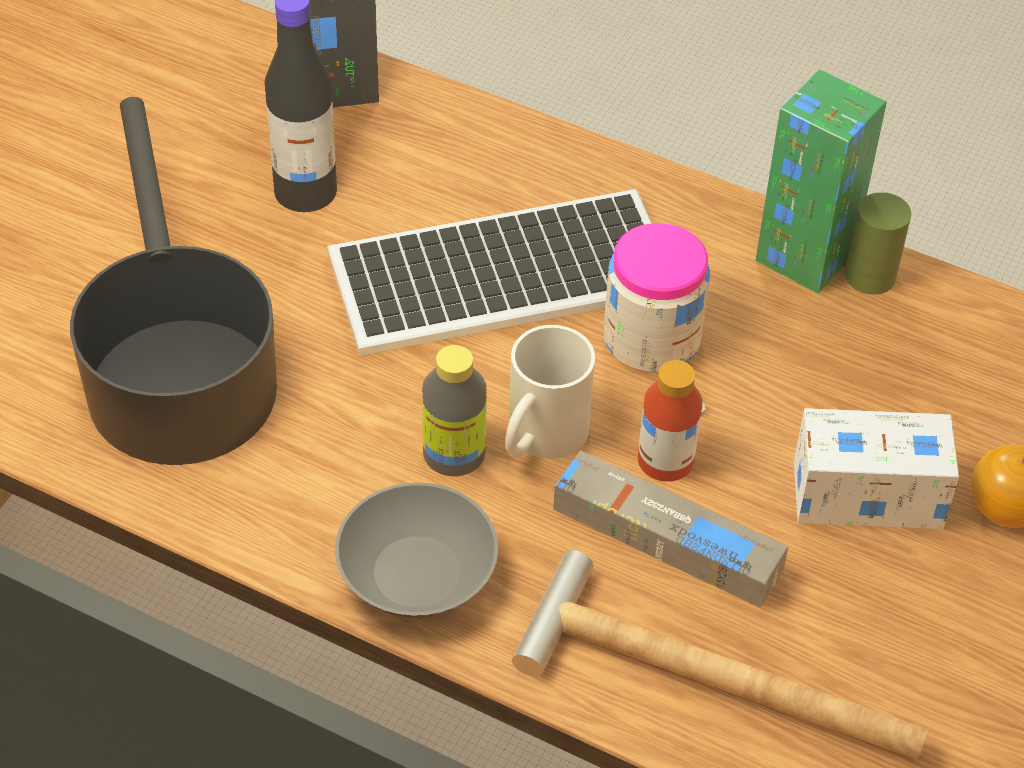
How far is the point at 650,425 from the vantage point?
5.730ft

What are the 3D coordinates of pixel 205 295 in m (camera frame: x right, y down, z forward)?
(-0.272, -0.079, 1.864)

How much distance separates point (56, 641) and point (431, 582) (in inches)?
13.02

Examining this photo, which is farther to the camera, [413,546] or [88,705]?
[413,546]

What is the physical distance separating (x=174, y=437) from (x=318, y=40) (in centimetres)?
46.2

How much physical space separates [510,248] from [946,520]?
471 mm

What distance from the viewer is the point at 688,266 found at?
5.920 feet

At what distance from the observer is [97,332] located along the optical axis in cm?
183.2

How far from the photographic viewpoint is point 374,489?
177.8 centimetres

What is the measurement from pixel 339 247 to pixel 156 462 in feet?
0.932

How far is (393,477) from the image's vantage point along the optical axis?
1787 mm

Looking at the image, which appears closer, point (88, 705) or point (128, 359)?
point (88, 705)

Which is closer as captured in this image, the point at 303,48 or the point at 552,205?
the point at 303,48

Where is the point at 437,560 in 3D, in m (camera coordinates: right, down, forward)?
(-0.061, 0.145, 1.727)

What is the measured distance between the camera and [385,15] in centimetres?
333.7

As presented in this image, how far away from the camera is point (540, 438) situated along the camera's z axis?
178.4cm

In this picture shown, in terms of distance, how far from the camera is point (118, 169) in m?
2.019
